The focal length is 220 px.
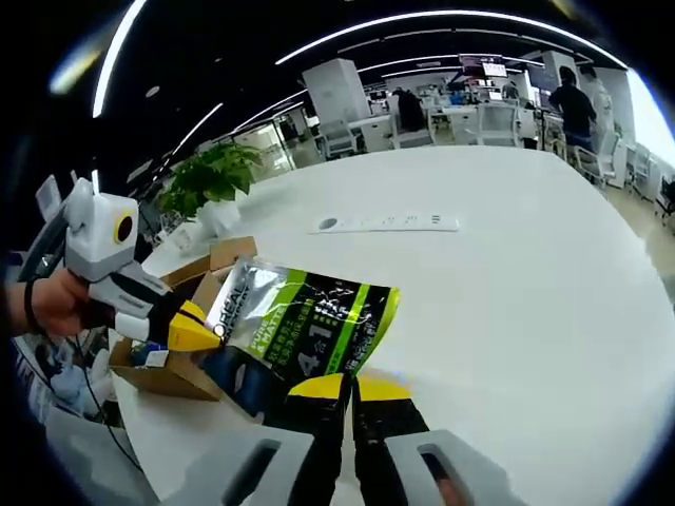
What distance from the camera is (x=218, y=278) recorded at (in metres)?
0.288

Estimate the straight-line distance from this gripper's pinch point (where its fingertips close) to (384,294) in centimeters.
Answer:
4.4

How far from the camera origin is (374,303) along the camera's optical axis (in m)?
0.139

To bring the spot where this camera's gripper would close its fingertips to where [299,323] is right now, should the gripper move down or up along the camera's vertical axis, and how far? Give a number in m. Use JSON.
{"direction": "up", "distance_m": 0.020}

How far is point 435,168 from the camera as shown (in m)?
0.540

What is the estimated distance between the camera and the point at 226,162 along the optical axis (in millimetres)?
544

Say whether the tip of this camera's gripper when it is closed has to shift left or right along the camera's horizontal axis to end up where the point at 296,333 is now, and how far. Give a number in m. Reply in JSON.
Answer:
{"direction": "left", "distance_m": 0.046}

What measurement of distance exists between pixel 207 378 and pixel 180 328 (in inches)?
4.33

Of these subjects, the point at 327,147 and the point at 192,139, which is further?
the point at 192,139

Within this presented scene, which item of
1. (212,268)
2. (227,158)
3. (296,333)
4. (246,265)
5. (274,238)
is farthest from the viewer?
(227,158)

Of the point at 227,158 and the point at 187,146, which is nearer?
the point at 227,158

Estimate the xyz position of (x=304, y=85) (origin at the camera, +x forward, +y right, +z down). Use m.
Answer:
(4.143, -1.136, -4.757)

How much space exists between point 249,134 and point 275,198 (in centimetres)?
581.6

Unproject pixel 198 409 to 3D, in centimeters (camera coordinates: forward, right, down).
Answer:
(20.0, -19.5, 17.9)

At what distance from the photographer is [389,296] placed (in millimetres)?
138

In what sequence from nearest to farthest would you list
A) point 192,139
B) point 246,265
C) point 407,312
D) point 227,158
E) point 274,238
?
point 246,265 < point 407,312 < point 274,238 < point 227,158 < point 192,139

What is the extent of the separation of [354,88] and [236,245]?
576.4cm

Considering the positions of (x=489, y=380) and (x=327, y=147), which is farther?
(x=327, y=147)

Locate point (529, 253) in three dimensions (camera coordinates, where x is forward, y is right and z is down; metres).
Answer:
(0.229, 0.246, -0.025)

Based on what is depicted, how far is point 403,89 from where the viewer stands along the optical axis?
13.873ft

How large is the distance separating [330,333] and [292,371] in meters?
0.037

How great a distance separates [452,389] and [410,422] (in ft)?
0.404

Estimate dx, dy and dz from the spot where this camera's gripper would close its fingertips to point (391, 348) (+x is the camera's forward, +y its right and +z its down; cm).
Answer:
(8.0, 3.1, 2.0)

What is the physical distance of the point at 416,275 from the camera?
271 mm

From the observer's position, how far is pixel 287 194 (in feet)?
2.434

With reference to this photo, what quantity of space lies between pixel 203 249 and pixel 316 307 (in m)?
0.686

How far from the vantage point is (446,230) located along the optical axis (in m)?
0.321
